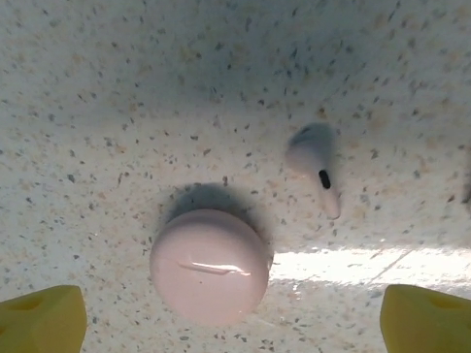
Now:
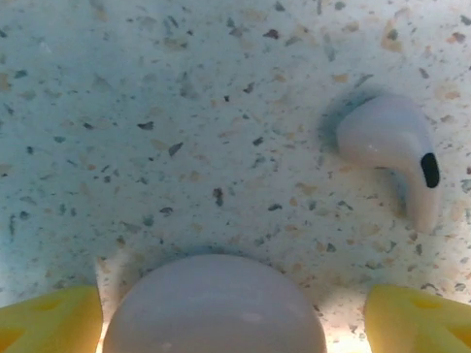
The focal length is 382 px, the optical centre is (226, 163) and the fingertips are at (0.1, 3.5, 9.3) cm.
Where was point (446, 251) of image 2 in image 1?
[351, 237]
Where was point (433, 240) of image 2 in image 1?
[343, 227]
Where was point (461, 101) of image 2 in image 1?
[359, 149]
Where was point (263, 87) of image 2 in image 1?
[254, 128]
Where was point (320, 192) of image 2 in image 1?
[280, 188]
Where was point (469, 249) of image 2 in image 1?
[365, 238]
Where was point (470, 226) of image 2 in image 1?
[366, 223]
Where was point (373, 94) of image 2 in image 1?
[310, 138]
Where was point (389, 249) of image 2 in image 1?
[317, 229]
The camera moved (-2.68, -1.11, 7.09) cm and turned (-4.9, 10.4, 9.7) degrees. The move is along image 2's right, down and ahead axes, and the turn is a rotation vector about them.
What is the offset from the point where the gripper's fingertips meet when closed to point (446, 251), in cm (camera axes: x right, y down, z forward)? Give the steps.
In image 1: (351, 237)
Lens distortion: small
With the camera's turn undone = (351, 237) rotated by (4.9, -10.4, -9.7) degrees = (284, 186)
Disparity in x = 284 - 446 = -162 px
Pixels from centre = 284 - 226 = 58 px
Depth = (focal length * move right - pixels from centre * move ahead) / disparity = (382 * (-2.68) - 58 * 7.09) / (-162) = (-1023.76 - 411.22) / (-162) = -1434.98 / (-162) = 8.9 cm
Right of the camera = (x - centre x) * depth / focal length = (446 - 226) * 8.9 / 382 = 5.1 cm
Down from the camera = (y - centre y) * depth / focal length = (251 - 163) * 8.9 / 382 = 2.1 cm
Offset = (right, down, depth) - fingertips = (5.1, 2.1, 8.9) - (0.1, 3.5, 9.3) = (5.0, -1.4, -0.4) cm
Between the fingers? no
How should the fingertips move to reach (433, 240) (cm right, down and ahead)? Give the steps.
In image 1: (343, 227)
Lens distortion: small
With the camera's turn undone = (343, 227) rotated by (4.9, -10.4, -9.7) degrees = (276, 178)
Disparity in x = 276 - 433 = -157 px
Pixels from centre = 276 - 226 = 50 px
Depth = (focal length * move right - pixels from centre * move ahead) / disparity = (382 * (-2.68) - 50 * 7.09) / (-157) = (-1023.76 - 354.5) / (-157) = -1378.26 / (-157) = 8.8 cm
Right of the camera = (x - centre x) * depth / focal length = (433 - 226) * 8.8 / 382 = 4.8 cm
Down from the camera = (y - centre y) * depth / focal length = (240 - 163) * 8.8 / 382 = 1.8 cm
Offset = (right, down, depth) - fingertips = (4.8, 1.8, 8.8) - (0.1, 3.5, 9.3) = (4.7, -1.7, -0.5) cm
Between the fingers? maybe
